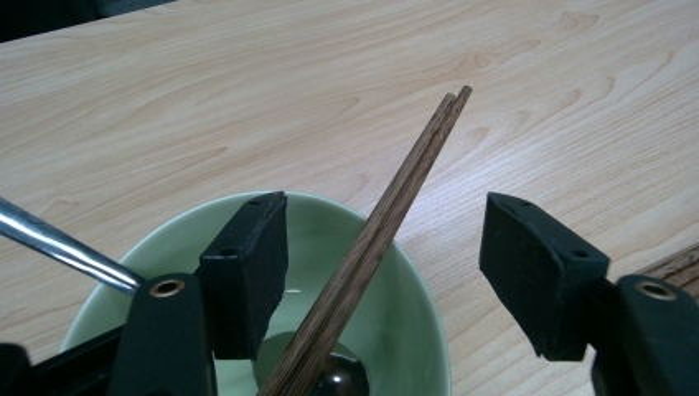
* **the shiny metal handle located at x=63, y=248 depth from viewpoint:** 0.11 metres
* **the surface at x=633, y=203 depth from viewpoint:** 0.22 metres
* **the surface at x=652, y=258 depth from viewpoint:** 0.20 metres
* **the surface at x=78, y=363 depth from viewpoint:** 0.06 metres
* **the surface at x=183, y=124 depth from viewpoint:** 0.24 metres
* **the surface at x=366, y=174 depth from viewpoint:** 0.23 metres
